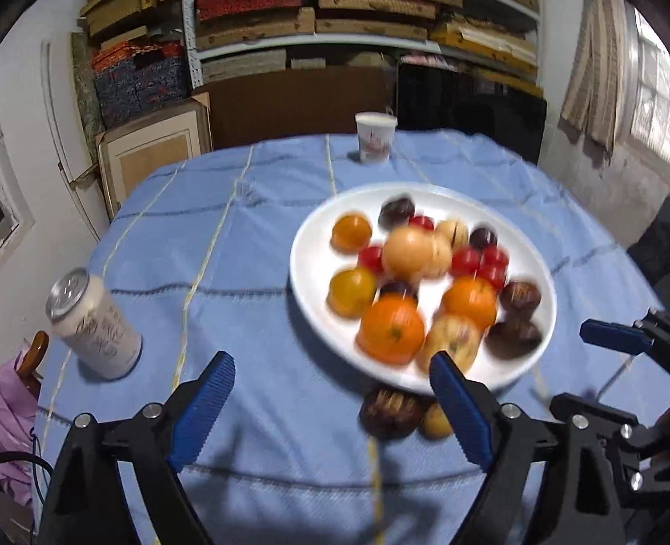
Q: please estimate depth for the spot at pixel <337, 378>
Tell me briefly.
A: Somewhere near 19.3 cm.
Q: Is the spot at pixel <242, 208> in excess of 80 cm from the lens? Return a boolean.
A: false
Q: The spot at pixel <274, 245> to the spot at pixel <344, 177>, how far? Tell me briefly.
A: Close to 19.2 cm.
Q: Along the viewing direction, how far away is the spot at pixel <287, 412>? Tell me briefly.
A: Approximately 17.2 cm.
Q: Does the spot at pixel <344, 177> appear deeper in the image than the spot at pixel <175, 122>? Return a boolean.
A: false
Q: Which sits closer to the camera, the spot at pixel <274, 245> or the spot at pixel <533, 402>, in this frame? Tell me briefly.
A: The closer one is the spot at pixel <533, 402>.
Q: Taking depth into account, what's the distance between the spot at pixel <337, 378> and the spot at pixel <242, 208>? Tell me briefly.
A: That's roughly 26.7 cm.
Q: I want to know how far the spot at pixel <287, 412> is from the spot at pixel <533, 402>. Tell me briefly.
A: About 20.0 cm.
